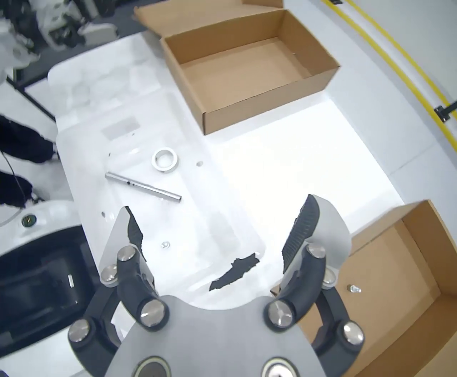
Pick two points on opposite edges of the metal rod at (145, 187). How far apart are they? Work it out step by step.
Real size: about 15.1 cm
Edges: (105, 174), (180, 200)
Size in the image = sqrt((180 - 105)^2 + (200 - 174)^2) = 79 px
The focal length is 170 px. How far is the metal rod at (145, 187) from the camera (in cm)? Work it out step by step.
Distance = focal length * real size / size in the image = 170 * 15.1 / 79 = 32.5 cm
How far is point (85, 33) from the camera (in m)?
0.23
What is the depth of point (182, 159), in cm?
34.4
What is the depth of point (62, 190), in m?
0.89
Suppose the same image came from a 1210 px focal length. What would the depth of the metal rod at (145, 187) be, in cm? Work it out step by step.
Distance = focal length * real size / size in the image = 1210 * 15.1 / 79 = 231.3 cm
